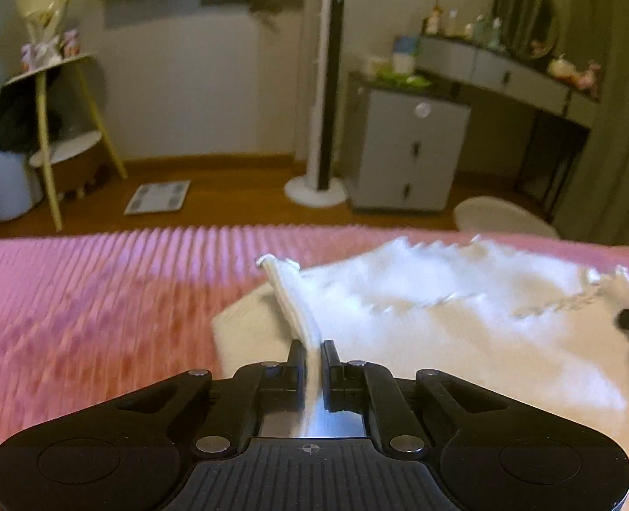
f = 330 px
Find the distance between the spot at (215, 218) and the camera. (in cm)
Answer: About 122.9 centimeters
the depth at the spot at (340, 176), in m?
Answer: About 1.433 meters
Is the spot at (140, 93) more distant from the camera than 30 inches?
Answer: Yep
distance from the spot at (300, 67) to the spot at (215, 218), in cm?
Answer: About 76.2 centimeters
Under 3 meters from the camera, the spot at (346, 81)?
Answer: Yep
